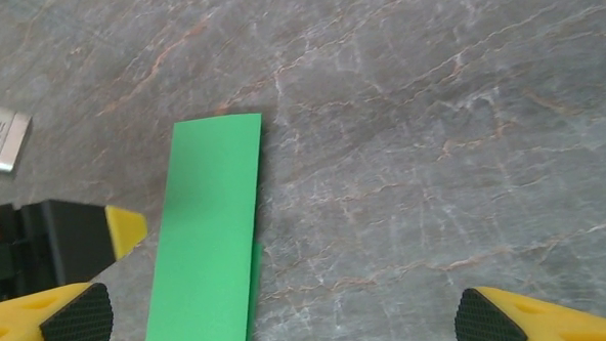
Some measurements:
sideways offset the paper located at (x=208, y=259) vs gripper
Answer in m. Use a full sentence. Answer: To be in line with the paper located at (x=208, y=259), the fingertips should slide 0.058 meters left.
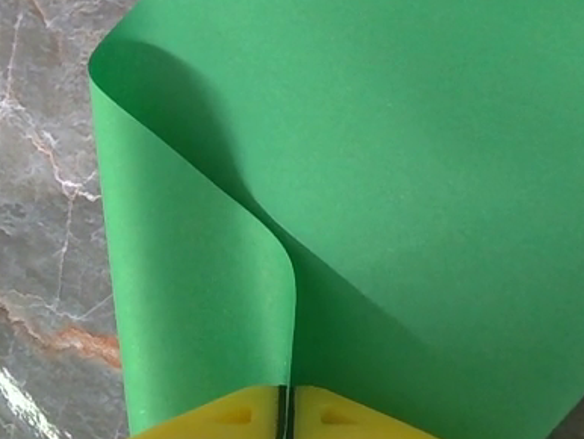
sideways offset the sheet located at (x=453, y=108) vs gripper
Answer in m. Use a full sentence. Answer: To be in line with the sheet located at (x=453, y=108), the fingertips should slide 0.022 meters right.
